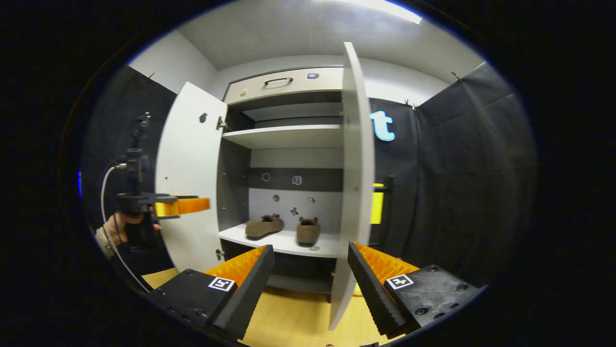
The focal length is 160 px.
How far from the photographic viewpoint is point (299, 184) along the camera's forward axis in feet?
2.434

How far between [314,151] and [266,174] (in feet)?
0.912

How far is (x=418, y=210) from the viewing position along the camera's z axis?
837 millimetres

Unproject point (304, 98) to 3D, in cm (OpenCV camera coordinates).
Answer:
(-1.8, -35.5, 52.9)

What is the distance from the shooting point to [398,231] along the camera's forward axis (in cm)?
86.1

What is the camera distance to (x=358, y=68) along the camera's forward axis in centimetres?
18.3

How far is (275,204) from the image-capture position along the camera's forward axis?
29.59 inches

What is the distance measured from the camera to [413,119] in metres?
0.902

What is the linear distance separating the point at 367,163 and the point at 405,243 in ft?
3.540

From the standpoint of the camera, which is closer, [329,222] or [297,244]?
[297,244]

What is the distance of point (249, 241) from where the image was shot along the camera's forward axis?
476 millimetres

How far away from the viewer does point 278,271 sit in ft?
1.722

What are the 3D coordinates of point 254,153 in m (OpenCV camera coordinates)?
(-0.300, -0.147, 0.784)

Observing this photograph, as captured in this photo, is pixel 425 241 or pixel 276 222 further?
pixel 425 241

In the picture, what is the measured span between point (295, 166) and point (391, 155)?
64.8cm

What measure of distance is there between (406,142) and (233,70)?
188.7 centimetres

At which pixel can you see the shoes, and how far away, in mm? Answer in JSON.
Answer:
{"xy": [263, 226], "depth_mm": 544}
